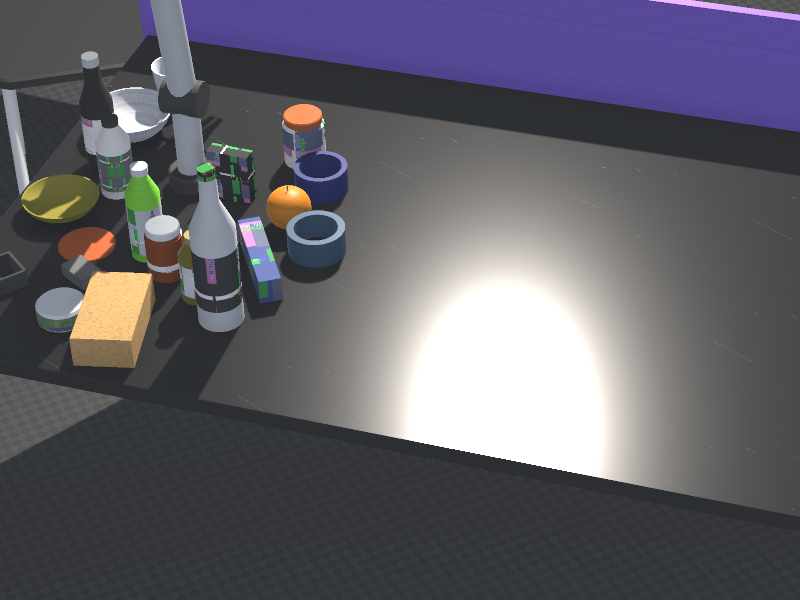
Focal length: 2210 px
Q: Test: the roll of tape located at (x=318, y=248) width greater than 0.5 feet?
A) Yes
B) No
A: B)
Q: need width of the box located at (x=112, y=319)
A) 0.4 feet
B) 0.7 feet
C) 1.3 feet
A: A)
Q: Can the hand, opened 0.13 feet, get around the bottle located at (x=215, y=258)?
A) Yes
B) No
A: B)
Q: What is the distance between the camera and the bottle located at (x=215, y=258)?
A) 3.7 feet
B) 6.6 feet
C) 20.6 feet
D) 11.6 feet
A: D)
